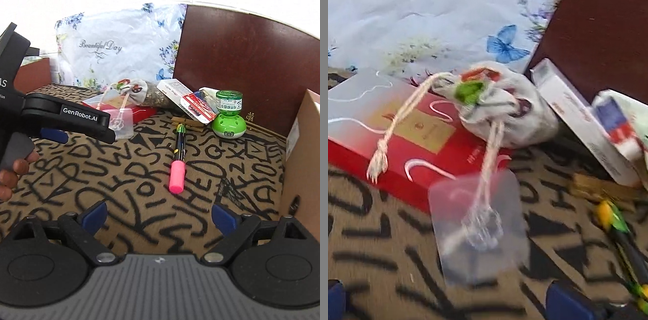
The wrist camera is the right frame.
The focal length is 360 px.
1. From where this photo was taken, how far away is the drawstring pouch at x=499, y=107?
approximately 0.194 metres
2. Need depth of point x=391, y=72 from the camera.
approximately 0.326 metres
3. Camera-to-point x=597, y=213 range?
approximately 0.249 metres
